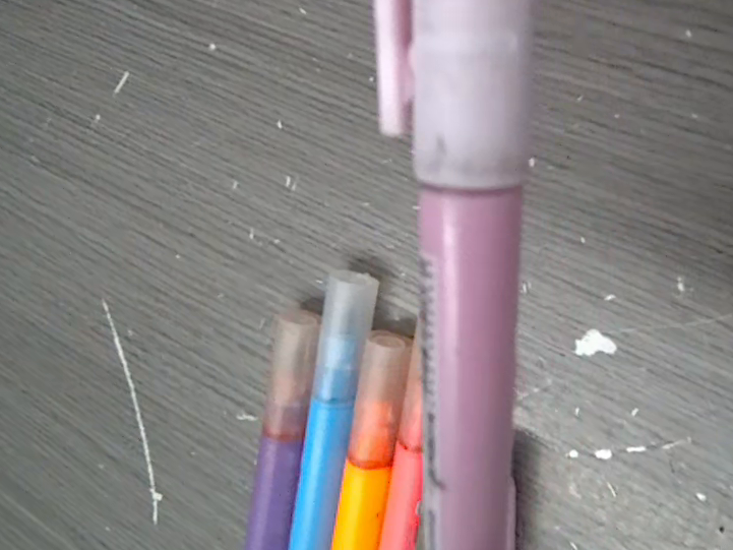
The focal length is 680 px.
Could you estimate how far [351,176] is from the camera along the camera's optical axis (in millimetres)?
215

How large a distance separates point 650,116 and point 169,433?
198 millimetres

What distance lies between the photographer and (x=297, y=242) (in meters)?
0.229

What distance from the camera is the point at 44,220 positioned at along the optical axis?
11.45 inches

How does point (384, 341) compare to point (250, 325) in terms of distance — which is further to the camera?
point (250, 325)

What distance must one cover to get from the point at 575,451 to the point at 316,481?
79mm

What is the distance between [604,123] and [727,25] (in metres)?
0.037

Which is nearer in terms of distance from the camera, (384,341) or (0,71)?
(384,341)

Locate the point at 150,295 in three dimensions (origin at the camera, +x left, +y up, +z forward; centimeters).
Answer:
(7.5, -0.6, 26.5)

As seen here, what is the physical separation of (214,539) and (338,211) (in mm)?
123

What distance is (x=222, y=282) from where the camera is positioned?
24.7 cm

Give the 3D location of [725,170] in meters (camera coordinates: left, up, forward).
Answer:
(-0.090, 0.024, 0.157)

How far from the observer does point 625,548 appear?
0.183 meters

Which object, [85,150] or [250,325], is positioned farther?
[85,150]

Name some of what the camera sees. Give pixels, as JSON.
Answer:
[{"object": "pink pen", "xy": [469, 355]}]

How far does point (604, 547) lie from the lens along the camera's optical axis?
18.6 cm

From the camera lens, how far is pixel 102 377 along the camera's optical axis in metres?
0.283

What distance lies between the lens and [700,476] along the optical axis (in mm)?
170
